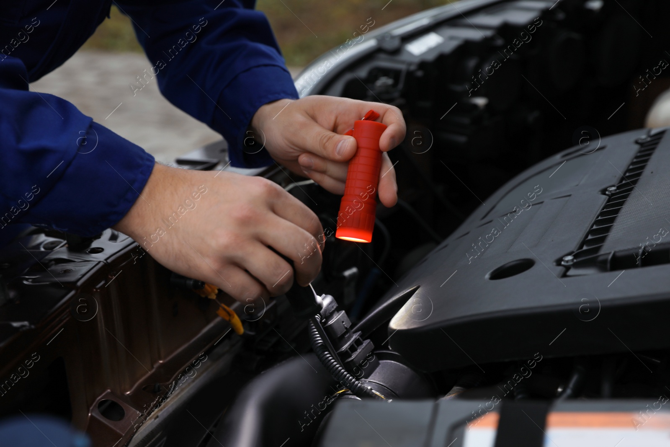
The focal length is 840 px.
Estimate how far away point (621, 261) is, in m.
0.56
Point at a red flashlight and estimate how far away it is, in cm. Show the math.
Position in the image: (362, 182)
Opposite edges: (352, 240), (371, 110)
Size in pixels = √((371 - 352)² + (240 - 110)²) = 131 px
Actual size ≈ 9.9 cm
Distance = focal length × actual size / size in pixels = 840 × 9.9 / 131 = 63.5 cm
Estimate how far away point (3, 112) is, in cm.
55.9
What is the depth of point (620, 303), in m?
0.51
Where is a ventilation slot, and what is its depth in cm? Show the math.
Position in the image: (610, 214)
Opposite edges: (579, 274), (664, 130)
Size in pixels = √((664 - 579)² + (274 - 130)²) = 167 px
Actual size ≈ 12.4 cm
Distance = focal length × actual size / size in pixels = 840 × 12.4 / 167 = 62.4 cm
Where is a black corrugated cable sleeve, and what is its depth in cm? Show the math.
Position in the image: (336, 366)
Opposite edges: (310, 321), (379, 399)
Size in pixels = √((379 - 310)² + (399 - 321)²) = 104 px
Actual size ≈ 7.8 cm
Distance = focal length × actual size / size in pixels = 840 × 7.8 / 104 = 63.0 cm
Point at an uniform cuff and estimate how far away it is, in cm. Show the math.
Position in the image: (94, 184)
Opposite edges: (37, 226), (137, 145)
Size in pixels = √((137 - 37)² + (226 - 145)²) = 129 px
Actual size ≈ 8.8 cm
Distance = focal length × actual size / size in pixels = 840 × 8.8 / 129 = 57.3 cm
